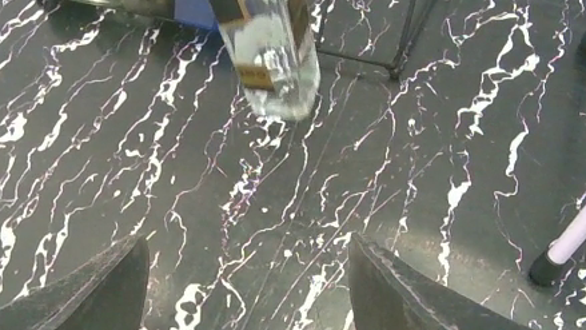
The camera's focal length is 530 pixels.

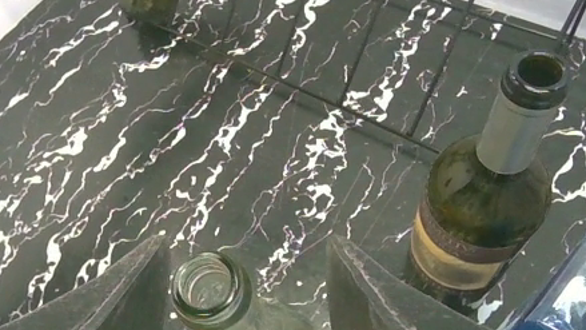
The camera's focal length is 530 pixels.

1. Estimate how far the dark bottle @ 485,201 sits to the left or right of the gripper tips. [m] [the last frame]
right: 0.136
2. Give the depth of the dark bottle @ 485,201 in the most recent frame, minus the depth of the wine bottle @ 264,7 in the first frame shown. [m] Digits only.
-0.097
